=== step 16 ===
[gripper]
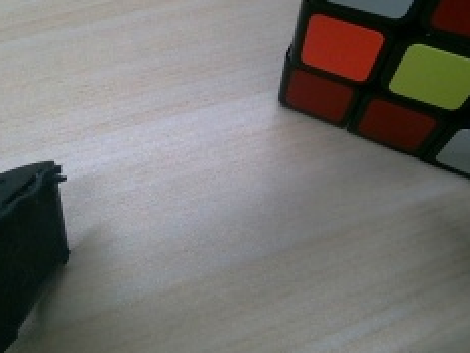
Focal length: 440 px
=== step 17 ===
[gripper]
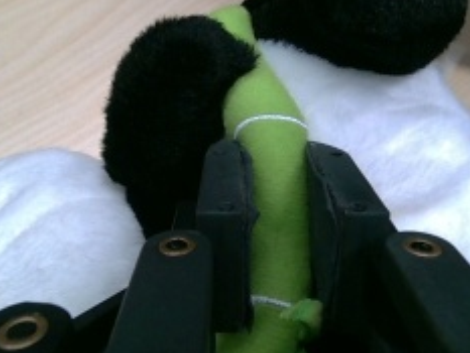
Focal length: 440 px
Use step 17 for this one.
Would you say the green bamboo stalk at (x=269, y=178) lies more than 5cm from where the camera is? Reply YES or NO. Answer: YES
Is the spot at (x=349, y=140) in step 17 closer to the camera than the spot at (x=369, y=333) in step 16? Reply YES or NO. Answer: NO
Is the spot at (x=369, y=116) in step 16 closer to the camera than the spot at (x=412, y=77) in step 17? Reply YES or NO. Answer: YES
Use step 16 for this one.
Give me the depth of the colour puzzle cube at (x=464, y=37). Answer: about 7.3cm
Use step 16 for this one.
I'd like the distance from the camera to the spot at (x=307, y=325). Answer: about 9.1cm
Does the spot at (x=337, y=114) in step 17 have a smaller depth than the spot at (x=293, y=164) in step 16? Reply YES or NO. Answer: NO
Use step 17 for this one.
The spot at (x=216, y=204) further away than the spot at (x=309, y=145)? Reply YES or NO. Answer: NO
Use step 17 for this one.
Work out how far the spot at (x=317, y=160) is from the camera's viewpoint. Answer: about 9.8cm
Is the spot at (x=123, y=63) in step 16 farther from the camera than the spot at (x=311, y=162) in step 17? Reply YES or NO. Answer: YES
